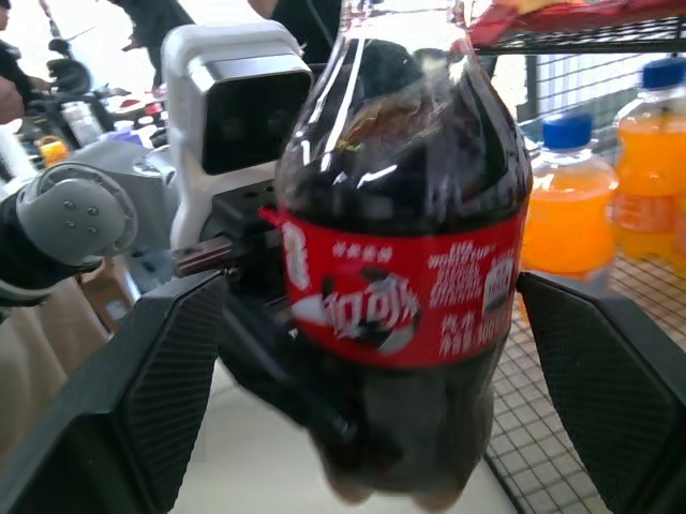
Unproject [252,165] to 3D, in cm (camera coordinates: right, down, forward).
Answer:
(-3.1, -3.3, 15.4)

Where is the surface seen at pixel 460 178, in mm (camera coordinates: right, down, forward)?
(23, -15, 81)

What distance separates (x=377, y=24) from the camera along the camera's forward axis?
3.50 inches

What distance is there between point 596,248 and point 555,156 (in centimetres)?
6.7

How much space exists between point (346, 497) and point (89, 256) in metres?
0.203

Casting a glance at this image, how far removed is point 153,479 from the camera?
0.062 metres

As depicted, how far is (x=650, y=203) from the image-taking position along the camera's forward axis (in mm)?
344

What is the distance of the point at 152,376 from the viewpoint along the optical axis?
62 millimetres

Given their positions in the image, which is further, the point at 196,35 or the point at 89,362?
the point at 196,35

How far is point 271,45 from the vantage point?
14.2 cm

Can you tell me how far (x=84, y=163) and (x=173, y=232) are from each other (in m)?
0.103

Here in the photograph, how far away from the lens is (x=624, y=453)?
66 millimetres

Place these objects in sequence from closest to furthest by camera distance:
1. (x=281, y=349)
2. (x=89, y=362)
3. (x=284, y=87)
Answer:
(x=89, y=362) < (x=281, y=349) < (x=284, y=87)

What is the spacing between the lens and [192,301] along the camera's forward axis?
7.8cm

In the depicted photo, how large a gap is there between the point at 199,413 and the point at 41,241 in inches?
8.47

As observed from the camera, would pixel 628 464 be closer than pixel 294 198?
Yes

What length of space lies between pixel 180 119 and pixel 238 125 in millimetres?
19

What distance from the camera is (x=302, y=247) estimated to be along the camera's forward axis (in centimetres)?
9.3

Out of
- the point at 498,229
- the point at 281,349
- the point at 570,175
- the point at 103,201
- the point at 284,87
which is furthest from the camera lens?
the point at 570,175

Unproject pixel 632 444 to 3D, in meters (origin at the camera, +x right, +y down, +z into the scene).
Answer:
(0.045, 0.029, 0.064)

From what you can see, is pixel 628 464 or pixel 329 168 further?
pixel 329 168

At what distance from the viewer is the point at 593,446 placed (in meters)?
0.073

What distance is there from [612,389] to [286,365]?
0.070 meters
